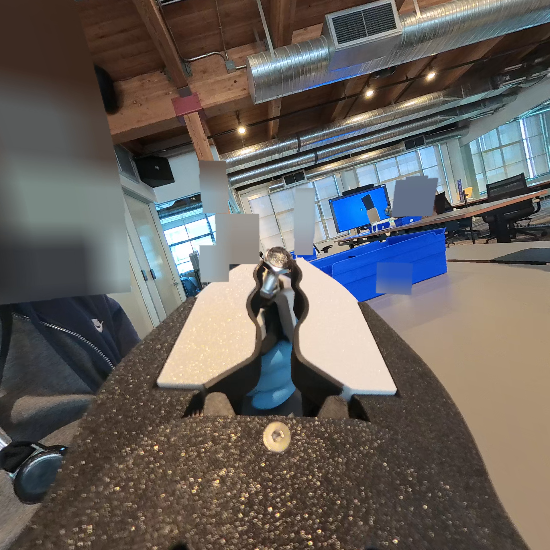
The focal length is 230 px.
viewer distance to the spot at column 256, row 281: 10.9 cm
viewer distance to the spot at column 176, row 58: 239.3 cm
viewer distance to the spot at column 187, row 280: 456.8 cm
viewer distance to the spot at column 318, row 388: 6.9 cm
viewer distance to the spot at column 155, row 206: 401.2 cm
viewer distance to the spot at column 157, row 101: 279.8 cm
